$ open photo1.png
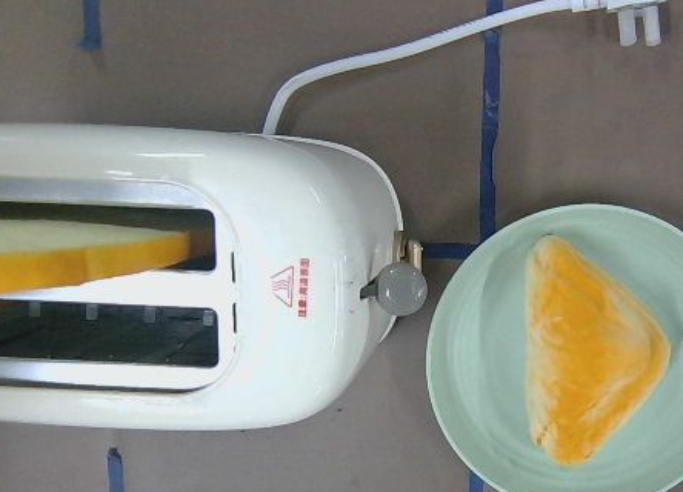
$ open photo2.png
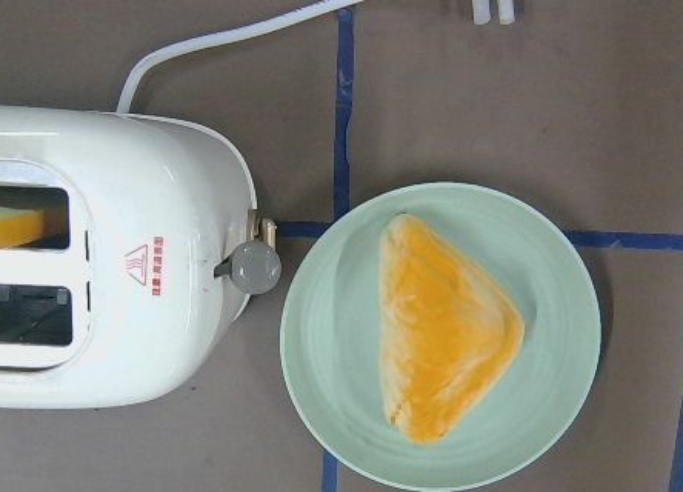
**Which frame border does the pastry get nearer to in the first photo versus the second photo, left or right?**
right

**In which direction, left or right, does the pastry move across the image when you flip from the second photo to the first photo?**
right

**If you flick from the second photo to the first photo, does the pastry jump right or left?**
right

